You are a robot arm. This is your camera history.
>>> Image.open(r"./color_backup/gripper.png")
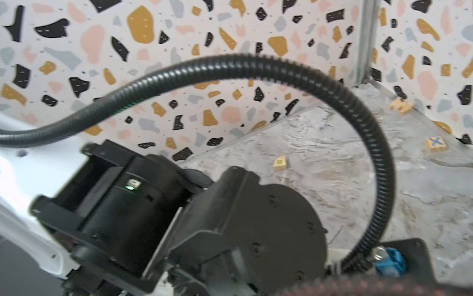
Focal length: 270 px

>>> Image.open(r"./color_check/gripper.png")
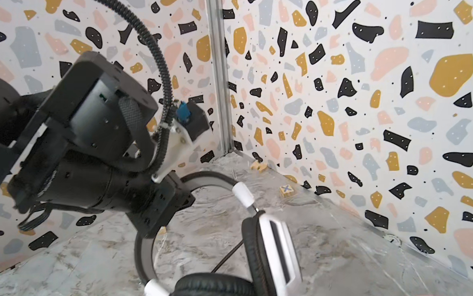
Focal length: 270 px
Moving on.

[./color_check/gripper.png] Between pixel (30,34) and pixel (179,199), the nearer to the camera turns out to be pixel (179,199).
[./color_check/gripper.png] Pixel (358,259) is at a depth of 532 millimeters.
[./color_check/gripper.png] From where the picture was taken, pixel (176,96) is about 810 millimeters away.
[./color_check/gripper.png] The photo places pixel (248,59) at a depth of 773 millimeters.
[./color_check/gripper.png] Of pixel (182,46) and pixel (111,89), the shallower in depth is pixel (111,89).
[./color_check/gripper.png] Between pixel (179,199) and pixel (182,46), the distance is 568 millimeters.
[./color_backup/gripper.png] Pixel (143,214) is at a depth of 181 millimeters.
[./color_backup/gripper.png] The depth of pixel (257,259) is 122 millimeters.
